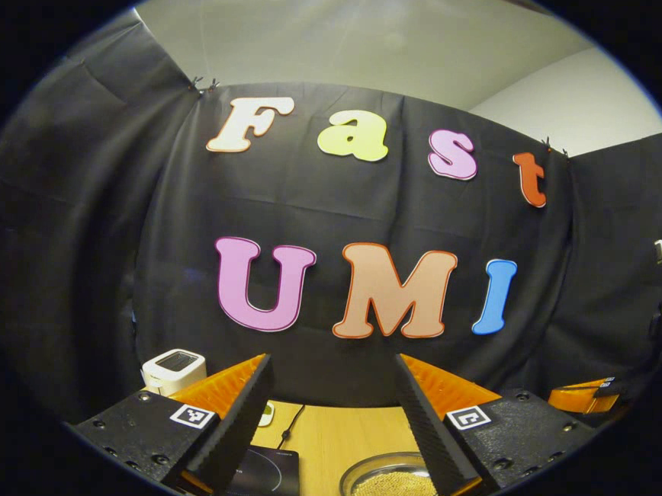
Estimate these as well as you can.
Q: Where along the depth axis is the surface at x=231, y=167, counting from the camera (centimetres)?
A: Somewhere near 68.4 centimetres.
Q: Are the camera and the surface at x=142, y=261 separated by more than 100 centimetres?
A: No.
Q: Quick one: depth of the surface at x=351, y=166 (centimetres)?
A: About 67.8 centimetres from the camera.
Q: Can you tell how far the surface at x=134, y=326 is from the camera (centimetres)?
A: Around 62.3 centimetres.
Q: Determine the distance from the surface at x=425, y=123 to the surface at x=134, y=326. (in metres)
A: I'd say 1.321 metres.
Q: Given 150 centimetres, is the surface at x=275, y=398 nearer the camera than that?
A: Yes.
